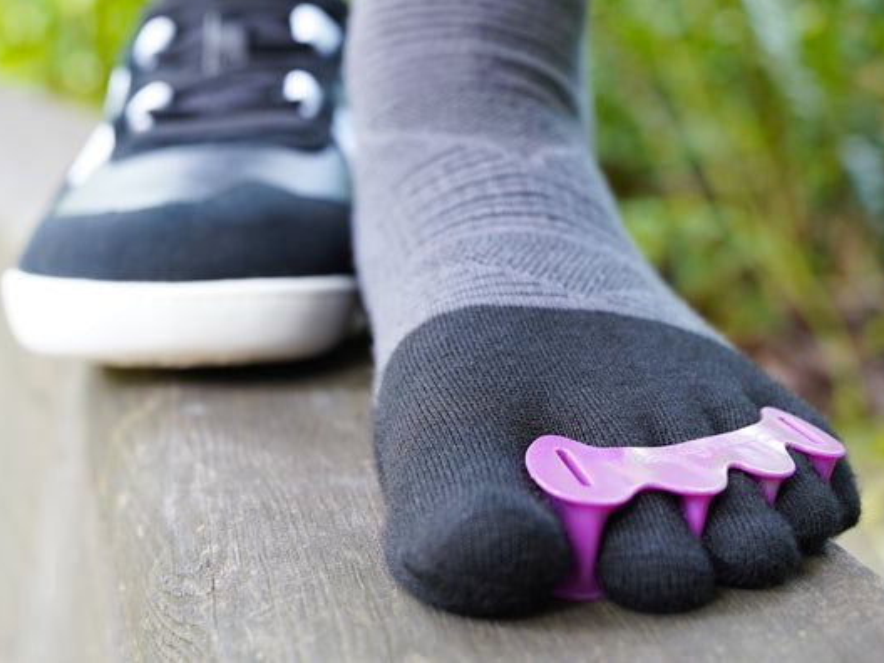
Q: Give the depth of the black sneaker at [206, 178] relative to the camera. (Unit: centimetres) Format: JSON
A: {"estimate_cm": 55.9}
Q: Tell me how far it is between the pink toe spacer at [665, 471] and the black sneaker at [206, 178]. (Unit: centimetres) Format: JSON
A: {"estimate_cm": 19.8}
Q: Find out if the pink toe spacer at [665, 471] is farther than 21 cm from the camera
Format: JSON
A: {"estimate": true}
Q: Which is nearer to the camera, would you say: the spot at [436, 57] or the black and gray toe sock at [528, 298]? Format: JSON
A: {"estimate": "black and gray toe sock at [528, 298]"}
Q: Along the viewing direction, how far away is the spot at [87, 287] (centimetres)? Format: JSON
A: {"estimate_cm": 53.4}
